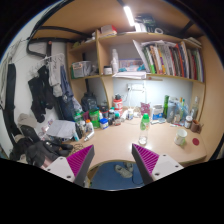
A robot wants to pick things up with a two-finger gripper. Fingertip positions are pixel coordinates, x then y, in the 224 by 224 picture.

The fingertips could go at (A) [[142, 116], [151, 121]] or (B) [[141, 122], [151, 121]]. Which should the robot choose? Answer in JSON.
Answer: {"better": "A", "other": "slips"}

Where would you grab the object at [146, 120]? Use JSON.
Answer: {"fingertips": [[140, 119], [150, 118]]}

